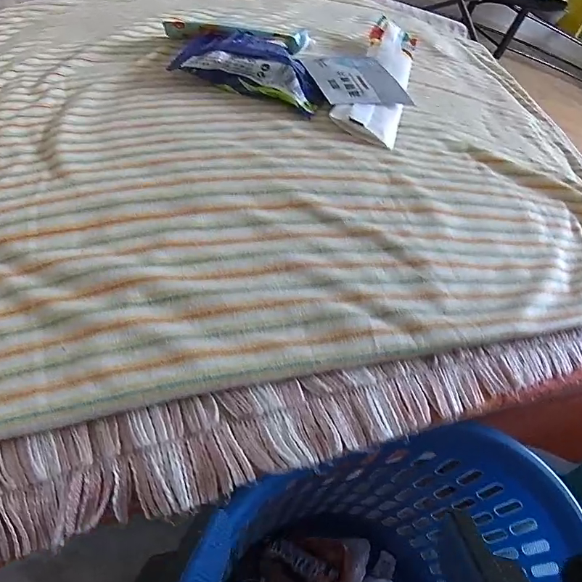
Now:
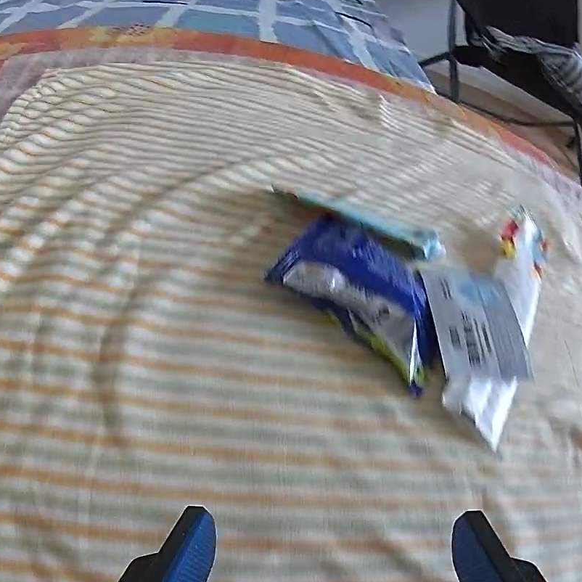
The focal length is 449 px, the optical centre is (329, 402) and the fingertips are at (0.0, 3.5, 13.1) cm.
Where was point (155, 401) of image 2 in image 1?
[89, 149]
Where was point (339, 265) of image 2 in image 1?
[223, 49]
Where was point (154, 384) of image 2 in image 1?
[86, 141]
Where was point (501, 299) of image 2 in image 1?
[372, 64]
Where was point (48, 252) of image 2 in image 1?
out of view
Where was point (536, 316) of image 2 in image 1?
[415, 85]
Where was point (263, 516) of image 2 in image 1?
[186, 190]
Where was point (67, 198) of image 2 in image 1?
[0, 73]
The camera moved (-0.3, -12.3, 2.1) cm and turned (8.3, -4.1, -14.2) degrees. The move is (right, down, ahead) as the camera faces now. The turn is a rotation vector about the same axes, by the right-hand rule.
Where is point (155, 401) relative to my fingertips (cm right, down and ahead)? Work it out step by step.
In image 1: (89, 149)
Lens distortion: too large to triangulate
Depth by eye ≈ 17.6 cm
Right of the camera ≈ -7.2 cm
Down from the camera ≈ 0.0 cm
From the fingertips = (right, down, depth) - fingertips = (-7.2, 0.0, 17.6) - (0.0, 3.5, 13.1) = (-7.2, -3.5, 4.5) cm
Is that point where the fingertips would close? no
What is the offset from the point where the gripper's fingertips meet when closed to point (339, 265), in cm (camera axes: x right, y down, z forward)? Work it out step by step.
In image 1: (223, 49)
Lens distortion: too large to triangulate
Depth by eye ≈ 21.5 cm
Right of the camera ≈ 0.4 cm
Down from the camera ≈ -6.8 cm
From the fingertips = (right, down, depth) - fingertips = (0.4, -6.8, 21.5) - (0.0, 3.5, 13.1) = (0.4, -10.3, 8.4) cm
Is that point where the fingertips would close? no
